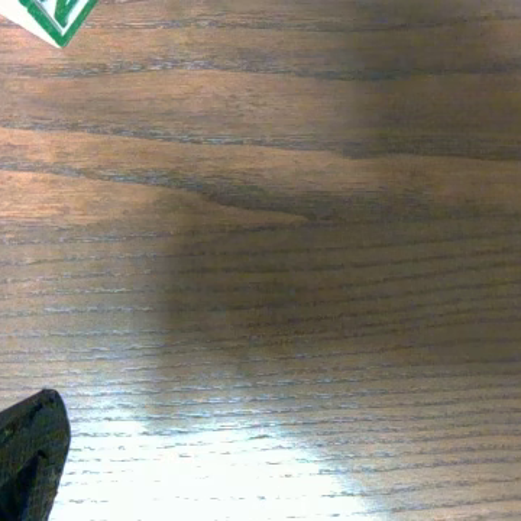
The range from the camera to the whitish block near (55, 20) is 14.6cm.
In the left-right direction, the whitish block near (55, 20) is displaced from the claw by 7.4cm left.
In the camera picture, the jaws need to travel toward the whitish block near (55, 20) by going up.
